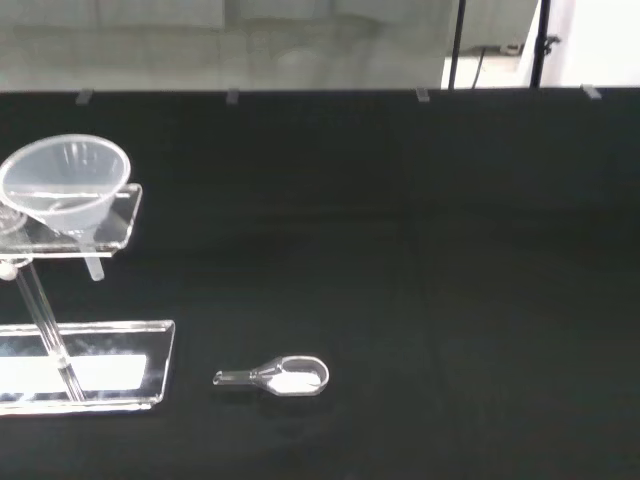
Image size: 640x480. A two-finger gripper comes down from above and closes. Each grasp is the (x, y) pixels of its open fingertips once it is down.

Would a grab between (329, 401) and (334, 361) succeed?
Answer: No

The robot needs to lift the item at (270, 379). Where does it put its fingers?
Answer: [[288, 395], [294, 354]]

